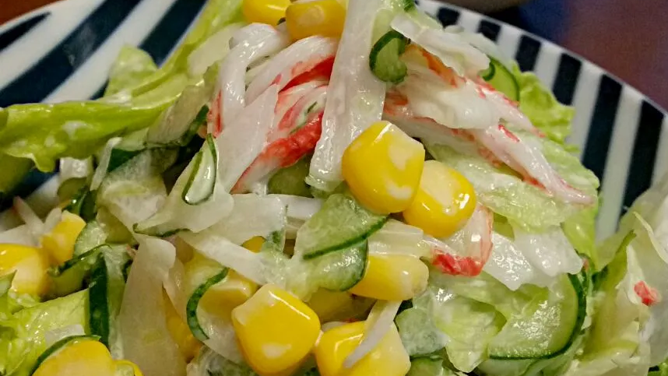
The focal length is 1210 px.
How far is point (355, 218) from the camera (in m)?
0.136
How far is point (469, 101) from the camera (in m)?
0.145
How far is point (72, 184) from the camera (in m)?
0.164
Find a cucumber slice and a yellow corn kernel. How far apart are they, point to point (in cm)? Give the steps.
Cucumber slice: pixel (336, 227), depth ≈ 13.6 cm
Yellow corn kernel: pixel (275, 332), depth ≈ 12.9 cm
Offset in the image plane ≈ 1.3 cm
Depth offset = 13.6 − 12.9 = 0.7 cm
Total distance = √(offset in the image plane² + depth offset²) = √(1.3² + 0.7²) = 1.5 cm
